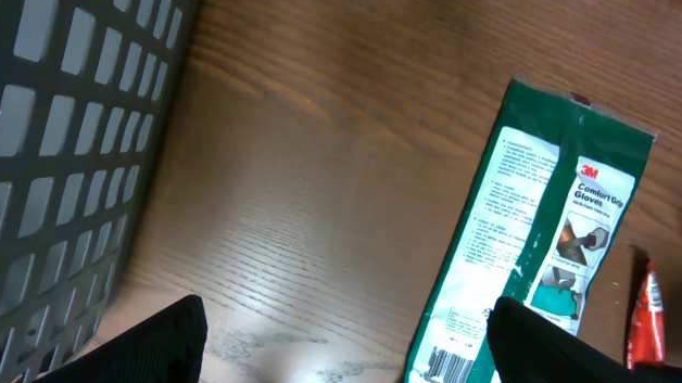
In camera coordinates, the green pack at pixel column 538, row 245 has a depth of 29 centimeters.
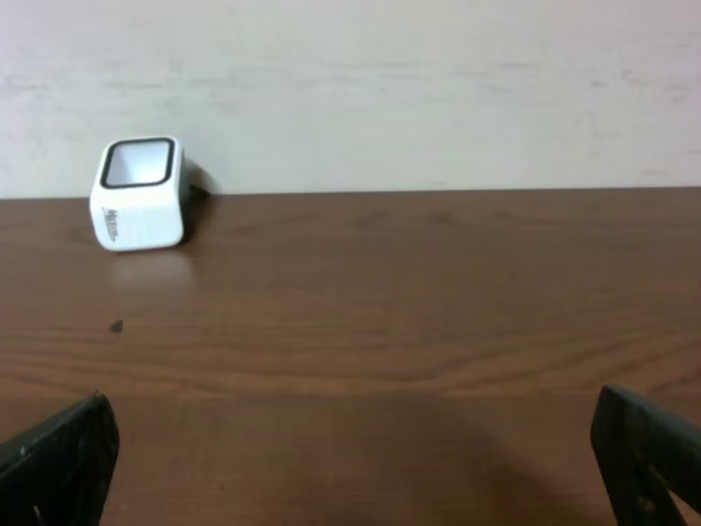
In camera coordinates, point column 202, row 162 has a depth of 60 centimeters.
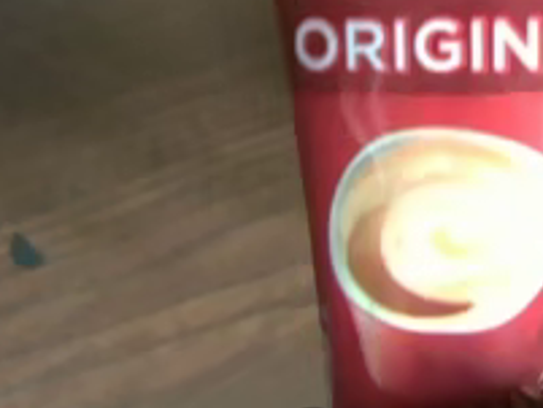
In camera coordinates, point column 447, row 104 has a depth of 7 centimeters.
